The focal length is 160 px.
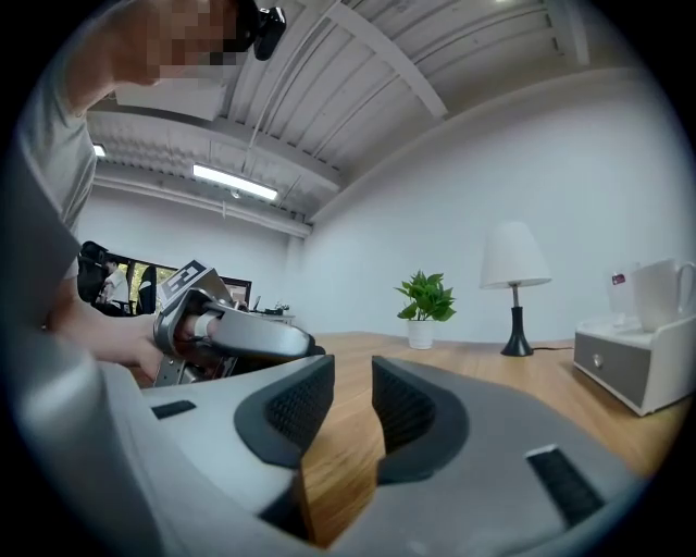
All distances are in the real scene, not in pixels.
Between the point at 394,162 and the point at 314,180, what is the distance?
1200 millimetres

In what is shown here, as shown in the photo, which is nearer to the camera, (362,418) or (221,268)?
(362,418)

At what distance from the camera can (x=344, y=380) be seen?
26.3 cm

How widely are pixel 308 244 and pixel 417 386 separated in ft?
11.13

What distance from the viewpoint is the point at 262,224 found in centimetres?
296.2

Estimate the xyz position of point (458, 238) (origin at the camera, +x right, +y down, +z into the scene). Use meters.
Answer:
(0.845, -0.281, 1.097)

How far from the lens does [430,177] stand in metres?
1.33

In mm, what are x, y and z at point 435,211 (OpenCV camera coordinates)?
(761, -554, 1266)

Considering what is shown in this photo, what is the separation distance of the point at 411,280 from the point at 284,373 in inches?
56.40

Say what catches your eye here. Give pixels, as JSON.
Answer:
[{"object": "cup", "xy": [658, 292]}]

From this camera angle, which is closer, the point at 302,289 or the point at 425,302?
the point at 425,302

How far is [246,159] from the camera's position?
1.70 m

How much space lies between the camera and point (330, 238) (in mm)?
2613

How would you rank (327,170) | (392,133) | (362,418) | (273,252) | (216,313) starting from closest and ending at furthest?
1. (216,313)
2. (362,418)
3. (392,133)
4. (327,170)
5. (273,252)

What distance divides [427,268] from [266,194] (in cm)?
230.9

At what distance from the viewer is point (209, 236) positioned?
110.67 inches

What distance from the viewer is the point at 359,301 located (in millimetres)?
1844

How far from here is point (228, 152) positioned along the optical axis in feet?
6.25
